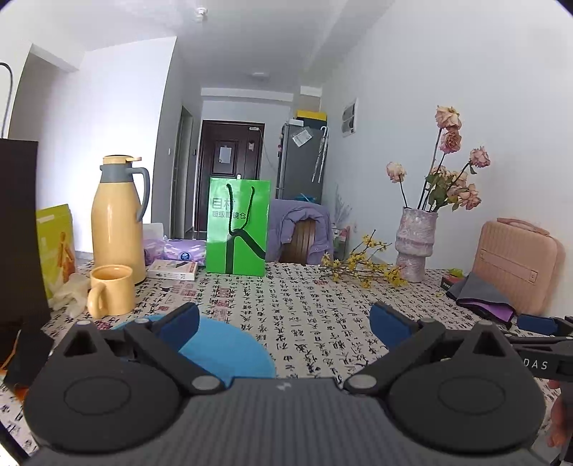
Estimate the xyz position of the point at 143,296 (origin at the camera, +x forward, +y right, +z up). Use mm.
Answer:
(549, -330, -134)

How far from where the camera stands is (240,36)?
8.042 feet

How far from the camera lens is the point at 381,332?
0.407ft

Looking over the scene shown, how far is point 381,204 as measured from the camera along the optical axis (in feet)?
6.147

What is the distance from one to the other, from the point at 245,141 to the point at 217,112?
0.853 meters

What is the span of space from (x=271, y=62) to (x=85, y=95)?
2595 millimetres

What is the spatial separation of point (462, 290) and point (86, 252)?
363.5 cm

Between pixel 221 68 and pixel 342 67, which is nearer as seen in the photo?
pixel 342 67

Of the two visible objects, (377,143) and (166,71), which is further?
(166,71)

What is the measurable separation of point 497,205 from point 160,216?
3.385 m

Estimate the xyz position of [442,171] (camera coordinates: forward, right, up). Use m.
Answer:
(0.833, 0.573, 0.247)

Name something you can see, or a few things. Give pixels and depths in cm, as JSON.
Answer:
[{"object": "blue rounded dish", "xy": [229, 353], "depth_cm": 21.4}, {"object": "yellow mug", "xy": [111, 290], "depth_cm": 43.2}, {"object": "green paper bag", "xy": [238, 226], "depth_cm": 76.2}, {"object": "yellow thermos", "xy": [116, 222], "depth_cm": 54.4}]

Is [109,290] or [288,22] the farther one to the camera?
[288,22]

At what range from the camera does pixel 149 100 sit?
8.163 ft

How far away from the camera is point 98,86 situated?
2318 mm

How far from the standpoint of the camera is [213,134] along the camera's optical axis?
191.89 inches

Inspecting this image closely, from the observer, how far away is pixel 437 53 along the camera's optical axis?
106.7 centimetres

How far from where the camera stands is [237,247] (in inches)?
30.41
